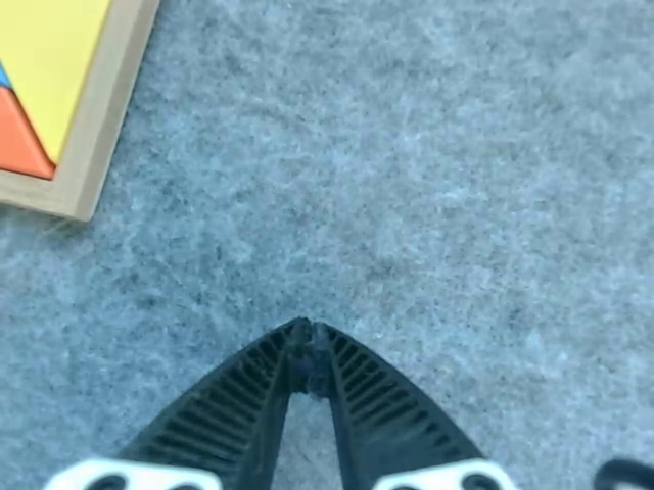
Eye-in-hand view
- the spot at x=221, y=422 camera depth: 8.9 cm
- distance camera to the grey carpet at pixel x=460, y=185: 14.0 cm
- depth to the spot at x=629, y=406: 12.9 cm
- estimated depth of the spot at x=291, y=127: 14.6 cm
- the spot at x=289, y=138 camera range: 14.5 cm
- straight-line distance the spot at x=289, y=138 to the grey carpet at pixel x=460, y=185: 5.5 cm
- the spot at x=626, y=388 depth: 13.0 cm
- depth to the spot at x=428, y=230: 13.8 cm
